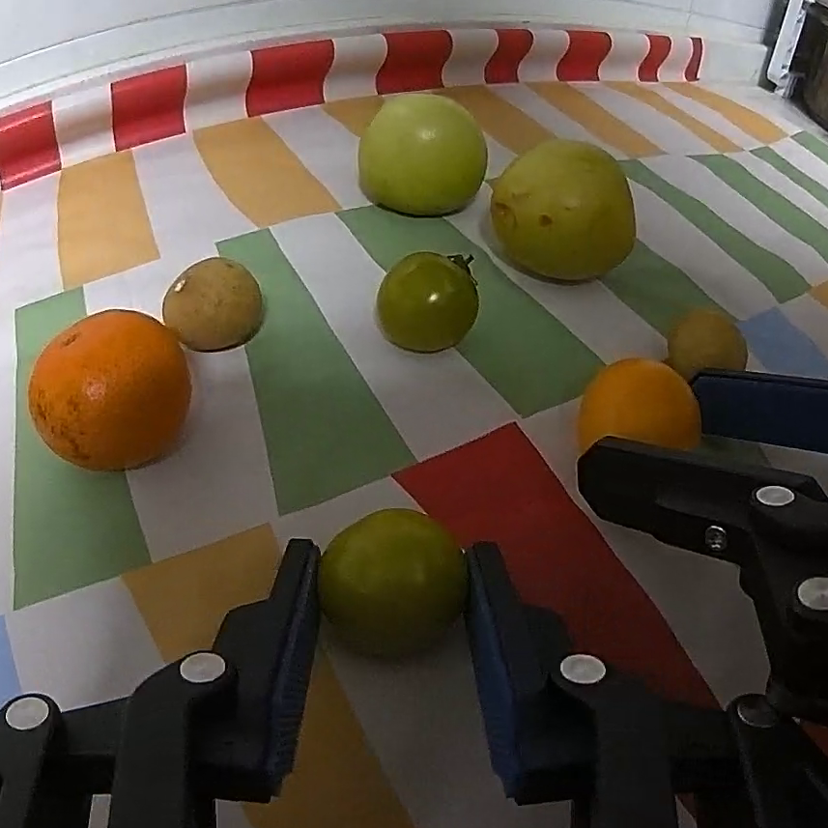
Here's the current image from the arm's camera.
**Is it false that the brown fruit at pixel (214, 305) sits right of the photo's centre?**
yes

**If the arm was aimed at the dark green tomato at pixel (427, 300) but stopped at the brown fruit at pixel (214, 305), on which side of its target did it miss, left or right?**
left

